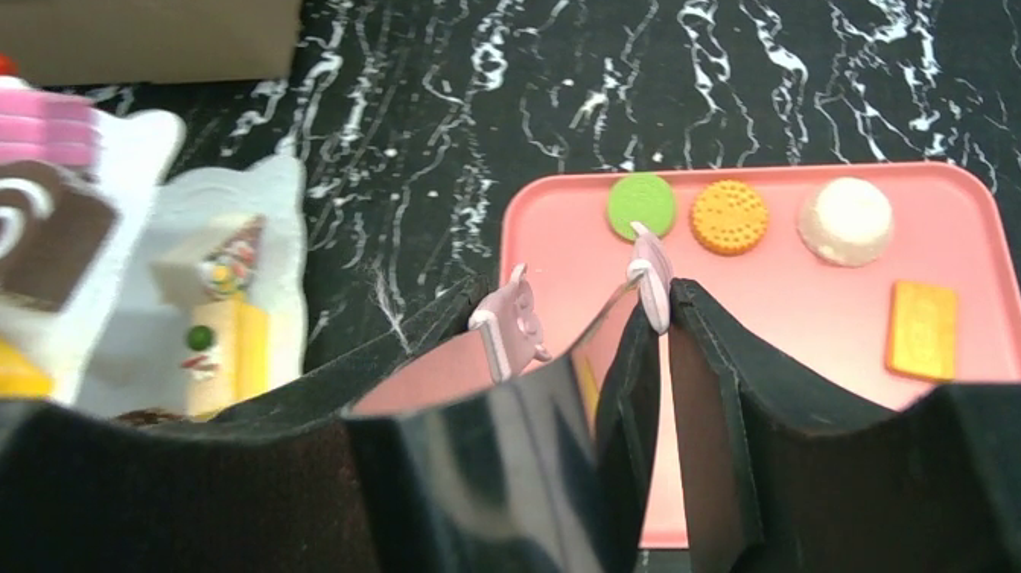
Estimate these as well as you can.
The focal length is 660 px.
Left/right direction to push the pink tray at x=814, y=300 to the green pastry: left.
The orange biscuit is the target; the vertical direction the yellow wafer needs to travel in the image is up.
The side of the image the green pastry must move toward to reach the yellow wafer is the right.
